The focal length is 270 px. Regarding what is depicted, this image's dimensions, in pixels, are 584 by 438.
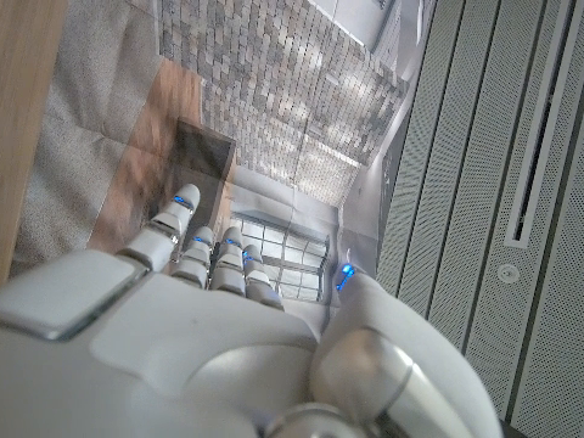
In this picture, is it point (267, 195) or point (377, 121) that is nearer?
point (267, 195)

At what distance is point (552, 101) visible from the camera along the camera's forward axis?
3.673 feet

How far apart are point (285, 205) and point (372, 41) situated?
497 millimetres

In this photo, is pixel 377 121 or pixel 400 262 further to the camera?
pixel 400 262

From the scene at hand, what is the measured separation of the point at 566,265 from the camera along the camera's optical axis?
101.2 centimetres

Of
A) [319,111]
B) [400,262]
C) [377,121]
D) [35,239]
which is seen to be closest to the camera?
[35,239]

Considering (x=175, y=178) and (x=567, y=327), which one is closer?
(x=175, y=178)

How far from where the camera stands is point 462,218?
1.343 m

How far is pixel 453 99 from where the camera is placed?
147.4 centimetres

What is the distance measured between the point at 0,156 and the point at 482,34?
186.3cm

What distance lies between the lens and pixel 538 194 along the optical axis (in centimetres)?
111.2

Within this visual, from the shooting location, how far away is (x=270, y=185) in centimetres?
62.6

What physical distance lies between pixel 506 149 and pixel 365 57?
2.921 ft

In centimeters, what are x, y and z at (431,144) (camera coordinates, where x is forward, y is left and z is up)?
(154.2, -76.8, 38.2)

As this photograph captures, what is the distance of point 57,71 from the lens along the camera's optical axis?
16.61 inches

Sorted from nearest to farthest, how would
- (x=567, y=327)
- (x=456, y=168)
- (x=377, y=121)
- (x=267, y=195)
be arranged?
(x=267, y=195) < (x=377, y=121) < (x=567, y=327) < (x=456, y=168)

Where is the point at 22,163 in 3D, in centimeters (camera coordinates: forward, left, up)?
(37.2, 38.7, 7.3)

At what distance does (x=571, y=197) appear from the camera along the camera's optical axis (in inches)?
40.52

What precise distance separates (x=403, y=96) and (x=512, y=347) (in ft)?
3.289

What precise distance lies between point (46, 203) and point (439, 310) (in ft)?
5.034

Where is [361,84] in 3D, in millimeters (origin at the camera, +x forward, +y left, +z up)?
(752, -188, 338)

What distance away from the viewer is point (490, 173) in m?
1.268

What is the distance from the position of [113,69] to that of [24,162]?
7.86 inches
